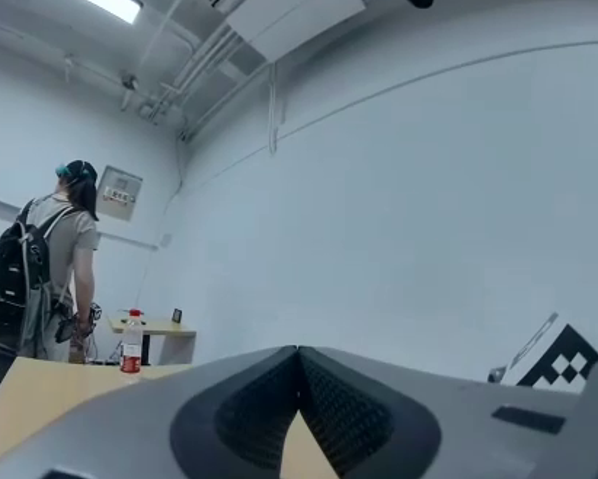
[request] Find a bottle and give the pixel.
[reply] x=133, y=345
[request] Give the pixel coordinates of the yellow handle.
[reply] Not in the image.
